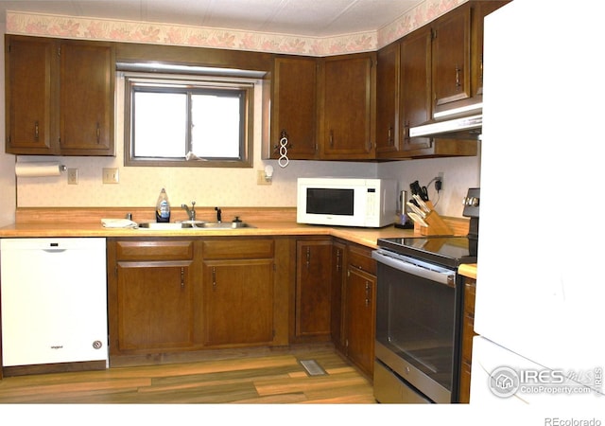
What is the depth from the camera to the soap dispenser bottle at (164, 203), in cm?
380.1
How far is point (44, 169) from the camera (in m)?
3.613
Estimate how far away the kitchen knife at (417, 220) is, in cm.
316.7
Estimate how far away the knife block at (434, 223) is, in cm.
312.7
